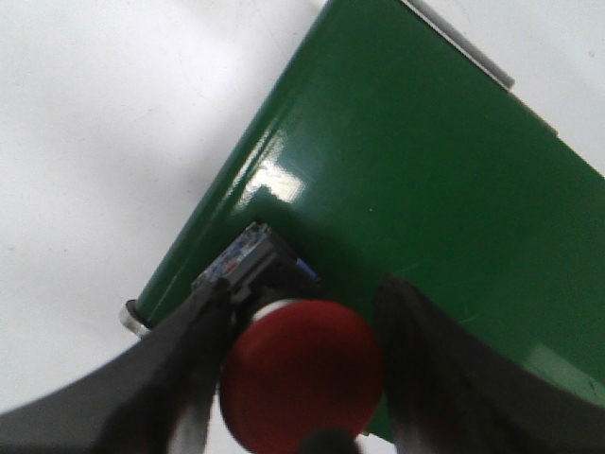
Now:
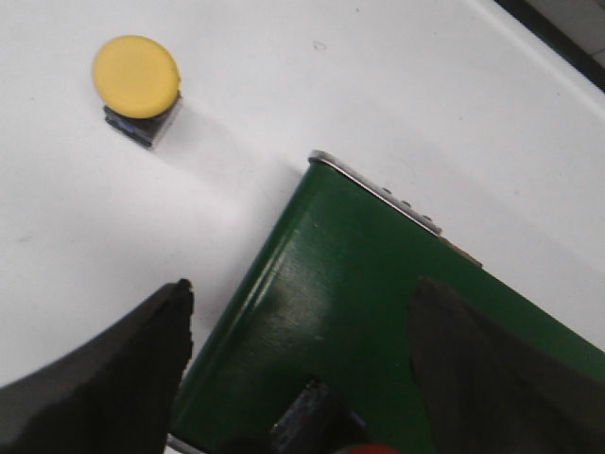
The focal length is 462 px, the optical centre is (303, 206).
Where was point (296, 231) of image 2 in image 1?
[315, 70]
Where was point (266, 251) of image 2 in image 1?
[272, 97]
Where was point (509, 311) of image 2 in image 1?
[583, 195]
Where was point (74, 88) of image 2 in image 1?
out of view
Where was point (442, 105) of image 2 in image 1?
out of view
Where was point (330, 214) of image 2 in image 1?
[364, 48]
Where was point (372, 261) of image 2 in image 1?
[417, 120]
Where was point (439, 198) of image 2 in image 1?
[495, 55]
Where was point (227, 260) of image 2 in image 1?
[222, 120]
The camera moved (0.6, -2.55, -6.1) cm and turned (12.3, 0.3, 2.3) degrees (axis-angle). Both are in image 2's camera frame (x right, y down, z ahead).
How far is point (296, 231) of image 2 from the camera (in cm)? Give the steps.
Match in image 1: (315, 70)
Lens distortion: small
Corrected for the turn = (315, 70) rotated by (-12.3, -0.3, -2.3) degrees = (309, 173)
Shift in y = 173 - 231 = -58 px
Pixels from centre = 173 - 206 = -33 px
Depth = (focal length × move down - pixels from centre × move ahead) / shift = (462 × (-2.55) - (-33) × (-6.1)) / (-58) = (-1178.1 - 201.3) / (-58) = -1379.4 / (-58) = 23.8 cm
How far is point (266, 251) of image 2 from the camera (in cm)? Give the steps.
Match in image 1: (272, 97)
Lens distortion: small
Corrected for the turn = (272, 97) rotated by (-12.3, -0.3, -2.3) degrees = (268, 199)
Shift in y = 199 - 251 = -52 px
Pixels from centre = 199 - 206 = -7 px
Depth = (focal length × move down - pixels from centre × move ahead) / shift = (462 × (-2.55) - (-7) × (-6.1)) / (-52) = (-1178.1 - 42.7) / (-52) = -1220.8 / (-52) = 23.5 cm
